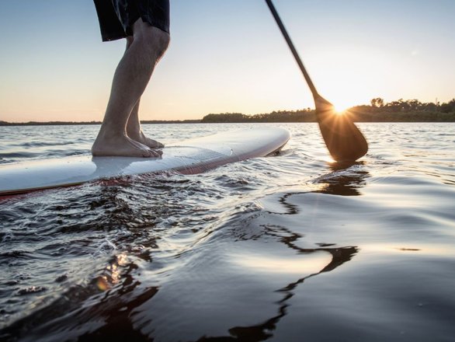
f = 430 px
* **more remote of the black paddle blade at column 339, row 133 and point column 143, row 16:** black paddle blade at column 339, row 133
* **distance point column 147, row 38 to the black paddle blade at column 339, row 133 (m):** 0.87
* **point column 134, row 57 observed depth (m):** 1.38
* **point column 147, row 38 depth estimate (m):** 1.40
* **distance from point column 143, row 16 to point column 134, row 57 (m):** 0.14
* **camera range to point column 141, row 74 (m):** 1.40
